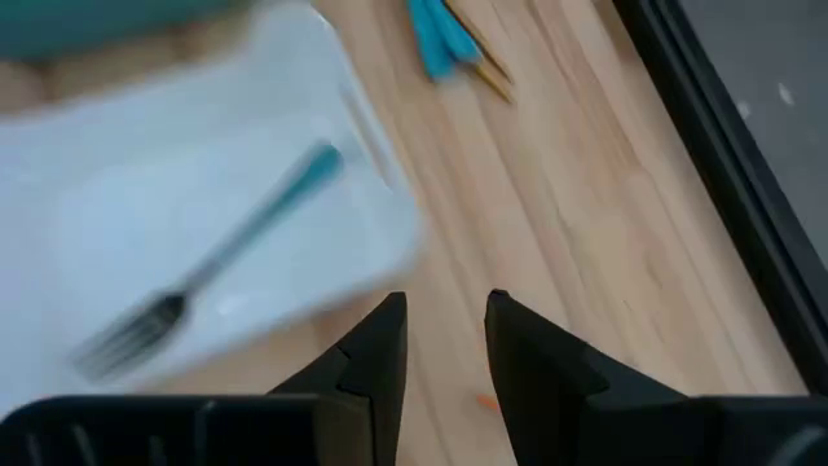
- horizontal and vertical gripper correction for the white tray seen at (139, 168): left: 17.5 centimeters, then up: 0.6 centimeters
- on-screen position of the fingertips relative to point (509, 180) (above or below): below
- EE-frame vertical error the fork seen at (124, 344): down: 7.9 centimeters
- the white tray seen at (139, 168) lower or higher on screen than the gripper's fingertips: higher
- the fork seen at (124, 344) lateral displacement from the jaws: left: 16.7 centimeters
